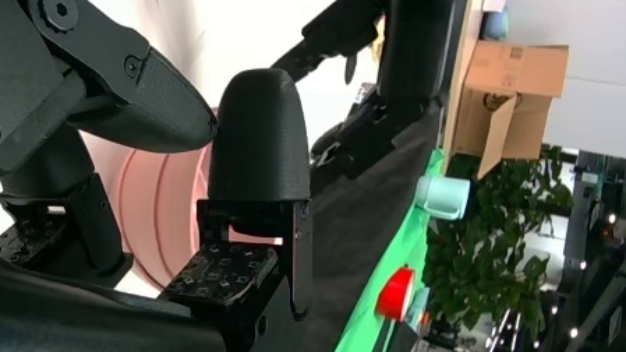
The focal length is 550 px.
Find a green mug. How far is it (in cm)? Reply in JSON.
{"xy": [444, 196], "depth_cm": 106.6}
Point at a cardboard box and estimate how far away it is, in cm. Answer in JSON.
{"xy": [510, 84], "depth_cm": 194.4}
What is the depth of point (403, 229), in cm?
107.1
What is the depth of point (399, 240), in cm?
105.7
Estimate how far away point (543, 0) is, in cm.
190.6
